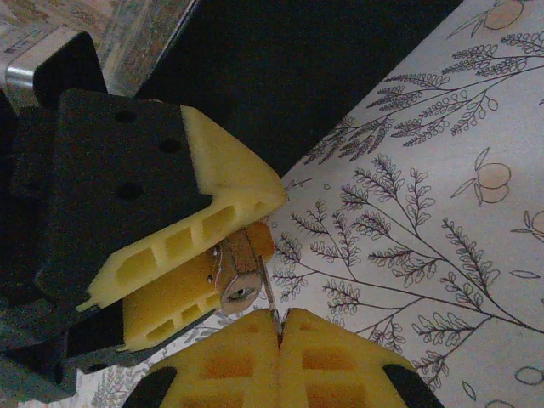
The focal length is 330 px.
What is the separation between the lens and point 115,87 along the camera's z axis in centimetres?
16.5

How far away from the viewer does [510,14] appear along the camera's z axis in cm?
11.5

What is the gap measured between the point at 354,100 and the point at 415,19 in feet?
0.13

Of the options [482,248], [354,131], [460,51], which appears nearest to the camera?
[482,248]

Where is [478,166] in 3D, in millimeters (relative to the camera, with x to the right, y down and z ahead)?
(68, -13, 110)

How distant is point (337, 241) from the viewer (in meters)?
0.14

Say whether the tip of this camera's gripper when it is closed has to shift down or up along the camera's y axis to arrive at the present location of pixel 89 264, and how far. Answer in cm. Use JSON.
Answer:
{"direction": "up", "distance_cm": 2.3}

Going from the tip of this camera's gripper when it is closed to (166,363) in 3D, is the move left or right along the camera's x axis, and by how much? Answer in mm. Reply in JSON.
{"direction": "left", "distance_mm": 23}

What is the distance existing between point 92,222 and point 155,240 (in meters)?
0.01

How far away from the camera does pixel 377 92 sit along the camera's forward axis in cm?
15.0

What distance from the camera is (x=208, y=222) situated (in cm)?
8.9

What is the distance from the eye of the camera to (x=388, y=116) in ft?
0.47

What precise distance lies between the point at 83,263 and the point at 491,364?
10.9cm

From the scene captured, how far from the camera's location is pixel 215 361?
0.233 feet

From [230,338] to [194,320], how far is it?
0.162 ft

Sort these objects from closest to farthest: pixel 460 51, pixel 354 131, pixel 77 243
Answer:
pixel 77 243
pixel 460 51
pixel 354 131

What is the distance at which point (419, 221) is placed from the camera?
12.0 cm

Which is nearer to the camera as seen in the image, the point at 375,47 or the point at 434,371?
the point at 434,371

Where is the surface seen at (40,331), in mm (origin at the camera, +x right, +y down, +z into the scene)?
(-50, 28, 71)

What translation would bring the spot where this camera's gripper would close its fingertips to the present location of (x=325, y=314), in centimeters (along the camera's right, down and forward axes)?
(2.0, 1.1, 4.6)

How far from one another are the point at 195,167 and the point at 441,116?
0.315 feet

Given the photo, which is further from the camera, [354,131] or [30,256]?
[354,131]

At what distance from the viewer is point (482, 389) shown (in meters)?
0.09

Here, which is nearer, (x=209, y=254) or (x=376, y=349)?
(x=376, y=349)

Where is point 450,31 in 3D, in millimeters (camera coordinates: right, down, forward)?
(70, -68, 131)

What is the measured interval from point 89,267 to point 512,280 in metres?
0.11

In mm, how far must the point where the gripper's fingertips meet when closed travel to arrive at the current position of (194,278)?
35
